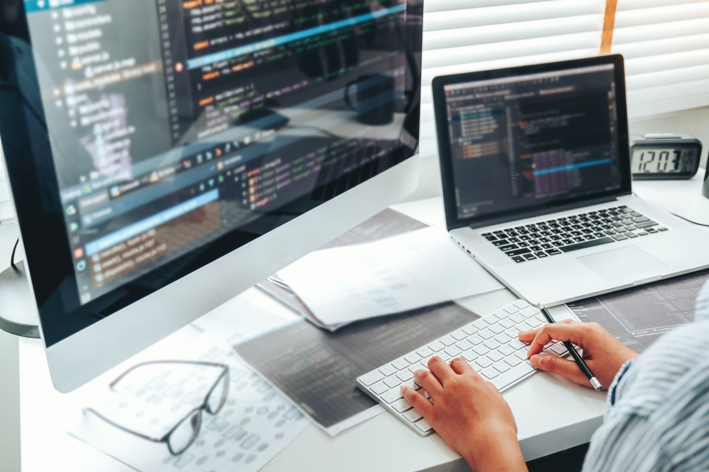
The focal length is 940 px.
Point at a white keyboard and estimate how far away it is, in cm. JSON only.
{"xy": [468, 345], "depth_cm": 110.6}
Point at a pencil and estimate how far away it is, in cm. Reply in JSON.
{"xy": [574, 354], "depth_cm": 106.9}
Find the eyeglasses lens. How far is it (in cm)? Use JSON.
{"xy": [185, 432], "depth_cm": 98.7}
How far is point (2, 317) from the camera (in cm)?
111.2
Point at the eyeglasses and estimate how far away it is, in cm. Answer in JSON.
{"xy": [187, 422], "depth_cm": 100.0}
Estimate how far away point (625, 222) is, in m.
1.38
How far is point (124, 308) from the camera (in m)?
0.93
